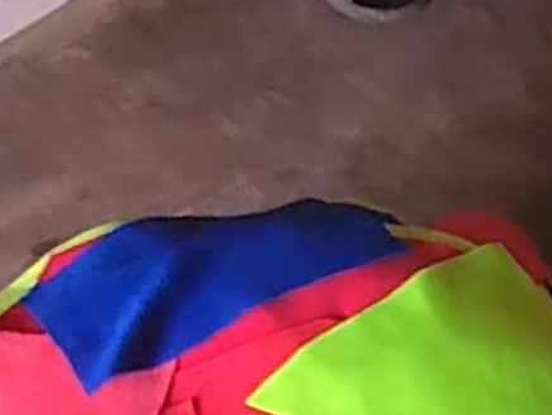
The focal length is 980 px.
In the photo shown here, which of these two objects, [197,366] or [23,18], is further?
[23,18]

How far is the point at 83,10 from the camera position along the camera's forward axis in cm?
130.3

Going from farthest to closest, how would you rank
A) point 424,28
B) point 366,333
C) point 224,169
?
point 424,28 > point 224,169 > point 366,333

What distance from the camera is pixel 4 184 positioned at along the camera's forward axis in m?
1.139

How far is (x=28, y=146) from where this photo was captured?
117.5 centimetres

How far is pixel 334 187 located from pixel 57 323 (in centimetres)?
69.8

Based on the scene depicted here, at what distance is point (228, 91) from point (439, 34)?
0.913ft

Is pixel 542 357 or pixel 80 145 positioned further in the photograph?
pixel 80 145

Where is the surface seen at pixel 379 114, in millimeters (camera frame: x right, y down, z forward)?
(125, -112, 1177)

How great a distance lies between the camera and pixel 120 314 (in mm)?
426

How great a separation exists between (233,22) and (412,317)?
0.946m

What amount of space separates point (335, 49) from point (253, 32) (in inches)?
4.41

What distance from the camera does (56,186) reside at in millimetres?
1146

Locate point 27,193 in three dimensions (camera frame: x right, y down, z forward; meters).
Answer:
(-0.279, -0.015, 1.133)

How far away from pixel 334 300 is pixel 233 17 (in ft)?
3.070

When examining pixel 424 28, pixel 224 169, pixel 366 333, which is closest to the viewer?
pixel 366 333

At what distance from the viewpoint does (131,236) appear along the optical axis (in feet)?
1.538

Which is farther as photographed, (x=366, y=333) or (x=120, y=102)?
(x=120, y=102)

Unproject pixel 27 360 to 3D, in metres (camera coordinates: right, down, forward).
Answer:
(-0.102, 0.063, 0.415)

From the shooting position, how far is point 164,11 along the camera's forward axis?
1.312 meters

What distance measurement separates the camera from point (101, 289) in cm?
44.0

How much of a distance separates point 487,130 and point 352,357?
0.822m

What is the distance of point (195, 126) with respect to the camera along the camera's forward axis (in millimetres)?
1210
